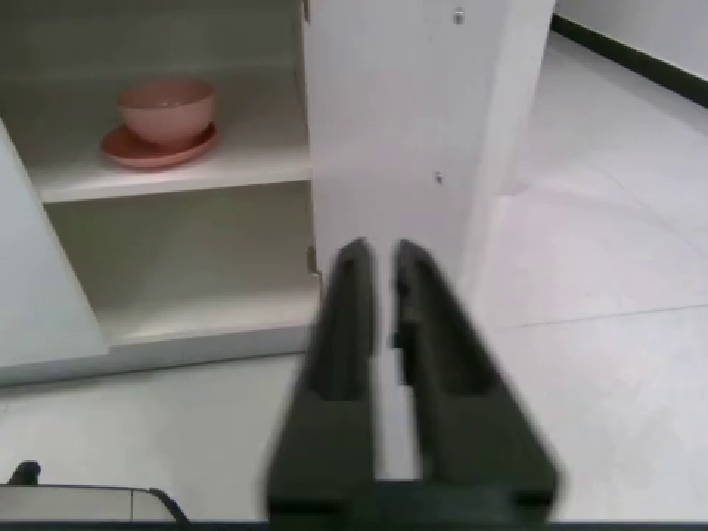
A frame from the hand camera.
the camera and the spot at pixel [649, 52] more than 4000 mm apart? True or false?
false
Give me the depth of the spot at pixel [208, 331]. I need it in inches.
Approximately 31.9 in.
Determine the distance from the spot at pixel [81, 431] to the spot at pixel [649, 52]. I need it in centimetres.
About 229.5 cm.
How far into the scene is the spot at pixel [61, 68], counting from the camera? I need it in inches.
About 37.0 in.
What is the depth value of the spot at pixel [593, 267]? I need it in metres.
Looks like 1.069 m.
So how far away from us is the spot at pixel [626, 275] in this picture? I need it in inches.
The spot at pixel [626, 275] sits about 41.2 in away.
